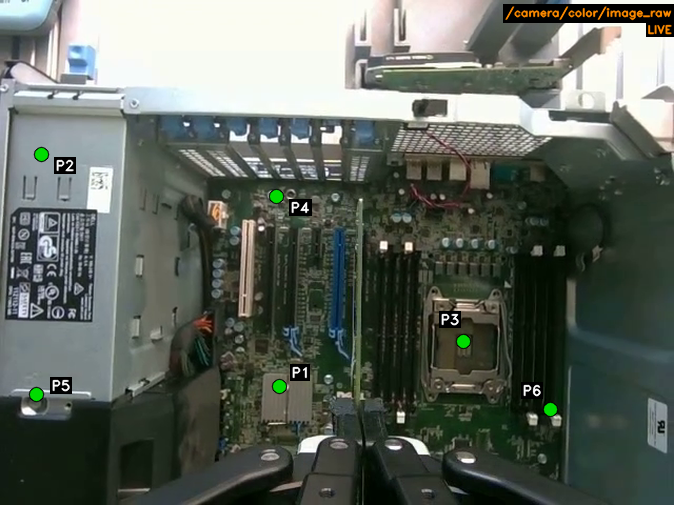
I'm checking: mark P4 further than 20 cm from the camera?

yes

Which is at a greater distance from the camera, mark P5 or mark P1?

mark P1

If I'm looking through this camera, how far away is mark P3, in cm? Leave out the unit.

37.2

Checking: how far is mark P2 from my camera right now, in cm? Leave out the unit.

23.5

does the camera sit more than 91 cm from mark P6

no

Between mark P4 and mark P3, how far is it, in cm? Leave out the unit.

21.5

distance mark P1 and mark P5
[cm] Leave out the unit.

18.4

